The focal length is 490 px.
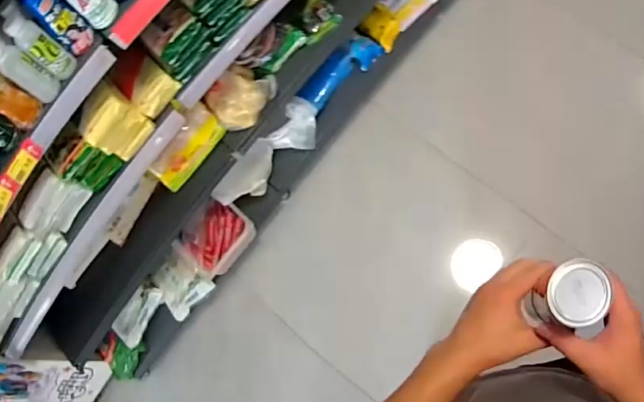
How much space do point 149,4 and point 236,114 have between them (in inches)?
18.49

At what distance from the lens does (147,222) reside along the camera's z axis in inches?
56.38

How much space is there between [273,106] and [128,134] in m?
0.458

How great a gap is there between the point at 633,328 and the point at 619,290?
0.045m

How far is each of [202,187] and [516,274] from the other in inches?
43.02

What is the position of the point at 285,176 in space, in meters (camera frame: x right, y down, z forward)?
(-0.122, -0.081, 1.645)

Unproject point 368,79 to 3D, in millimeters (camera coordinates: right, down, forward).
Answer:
(153, -415, 1626)

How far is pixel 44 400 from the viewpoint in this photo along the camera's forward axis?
1.372 metres

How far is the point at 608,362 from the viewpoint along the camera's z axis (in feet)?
1.333

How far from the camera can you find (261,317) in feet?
5.530

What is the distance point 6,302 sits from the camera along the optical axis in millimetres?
1027

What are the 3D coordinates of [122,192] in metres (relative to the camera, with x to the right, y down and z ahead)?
(-0.507, -0.009, 1.161)

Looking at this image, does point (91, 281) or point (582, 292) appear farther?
point (91, 281)

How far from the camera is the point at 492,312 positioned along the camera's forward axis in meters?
0.473

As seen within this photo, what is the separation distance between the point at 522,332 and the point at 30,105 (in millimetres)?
920

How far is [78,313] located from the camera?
1370mm

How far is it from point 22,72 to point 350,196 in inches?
44.21

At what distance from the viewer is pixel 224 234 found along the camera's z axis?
1.552 metres

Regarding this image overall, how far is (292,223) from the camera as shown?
164.3 cm
